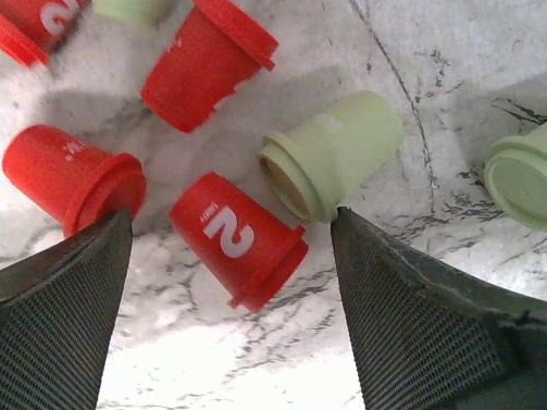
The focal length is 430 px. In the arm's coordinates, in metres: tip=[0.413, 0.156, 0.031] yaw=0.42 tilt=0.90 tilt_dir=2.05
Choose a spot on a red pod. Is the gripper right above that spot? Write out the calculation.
Red pod: at (249, 249)
Where the gripper would land: (222, 221)
Gap right in the picture: about 0.011 m
Gap up in the picture: about -0.008 m
Picture right, in the arm's axes = (cos(yaw), sin(yaw)) = (cos(0.42), sin(0.42)) = (0.913, 0.408)
Picture up, in the arm's axes = (-sin(yaw), cos(yaw)) = (-0.408, 0.913)
Move = gap right * picture right + gap up * picture up = 0.011 * (0.913, 0.408) + (-0.008) * (-0.408, 0.913) = (0.013, -0.003) m
New position = tip + move = (0.413, 0.156) + (0.013, -0.003) = (0.426, 0.153) m
Distance to move = sqrt(0.013^2 + (-0.003)^2) = 0.013 m
Lined up (within 0.02 m)? 0.013 < 0.02, so yes
